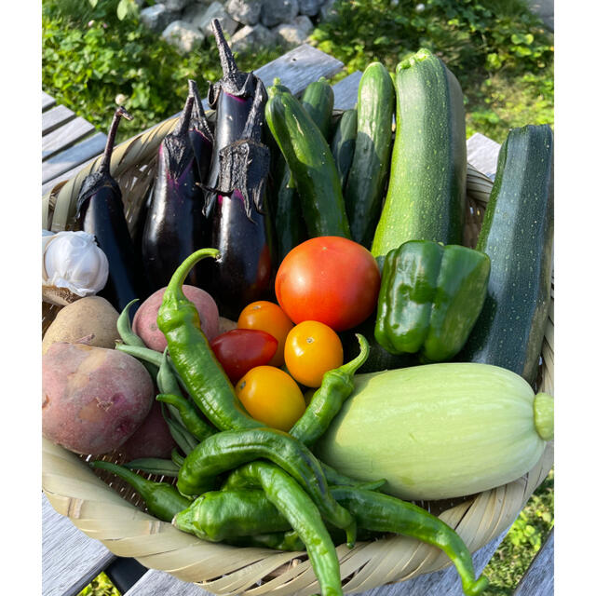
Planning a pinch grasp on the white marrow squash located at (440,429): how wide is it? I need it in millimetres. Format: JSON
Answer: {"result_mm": 85}
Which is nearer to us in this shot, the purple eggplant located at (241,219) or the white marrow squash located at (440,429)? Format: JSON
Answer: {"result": "white marrow squash"}
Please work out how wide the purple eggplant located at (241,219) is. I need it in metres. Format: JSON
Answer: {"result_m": 0.045}
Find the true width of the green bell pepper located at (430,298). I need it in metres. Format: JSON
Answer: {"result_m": 0.074}
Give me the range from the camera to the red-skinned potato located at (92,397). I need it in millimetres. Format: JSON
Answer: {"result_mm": 617}
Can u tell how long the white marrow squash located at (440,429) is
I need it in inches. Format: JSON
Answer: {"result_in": 5.9}
